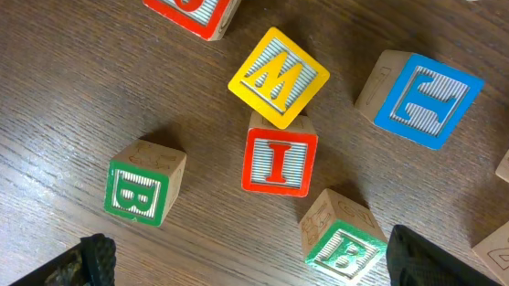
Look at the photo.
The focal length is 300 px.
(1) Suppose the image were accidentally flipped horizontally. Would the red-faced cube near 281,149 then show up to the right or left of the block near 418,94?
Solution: right
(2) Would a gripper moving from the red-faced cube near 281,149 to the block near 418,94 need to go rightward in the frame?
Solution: yes
